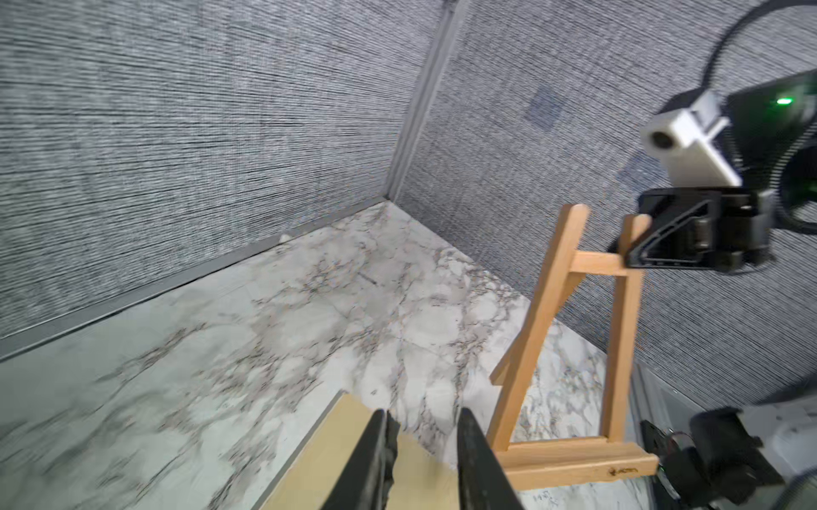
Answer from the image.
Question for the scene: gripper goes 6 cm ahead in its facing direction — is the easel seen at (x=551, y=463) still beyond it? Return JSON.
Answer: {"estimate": true}
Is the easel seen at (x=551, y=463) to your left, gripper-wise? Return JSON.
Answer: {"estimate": false}
